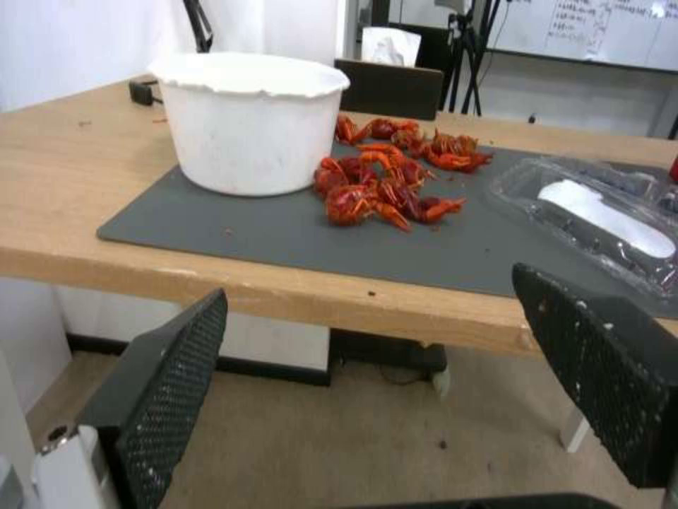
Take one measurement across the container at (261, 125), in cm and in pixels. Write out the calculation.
True span ≈ 17.6 cm
Edges: (168, 120), (333, 129)
Span in the image = √((333 - 168)² + (129 - 120)²) = 165 px
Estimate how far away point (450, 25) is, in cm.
205.0
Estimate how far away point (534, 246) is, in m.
0.346
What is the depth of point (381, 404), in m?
1.184
